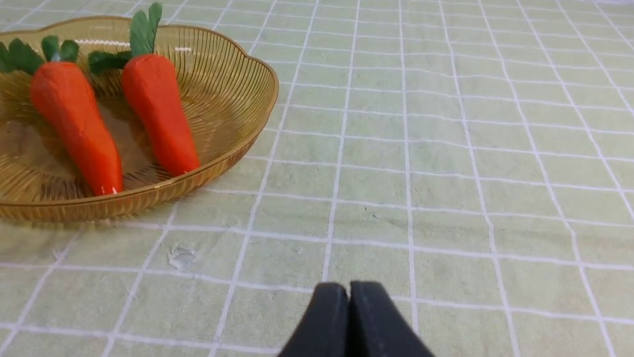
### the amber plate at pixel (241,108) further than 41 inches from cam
No

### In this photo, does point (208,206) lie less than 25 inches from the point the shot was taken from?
Yes

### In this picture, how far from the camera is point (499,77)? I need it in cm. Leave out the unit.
52.3

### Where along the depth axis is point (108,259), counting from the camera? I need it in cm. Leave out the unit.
31.9

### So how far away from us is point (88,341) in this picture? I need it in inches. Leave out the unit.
10.9

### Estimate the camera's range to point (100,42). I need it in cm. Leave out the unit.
47.2

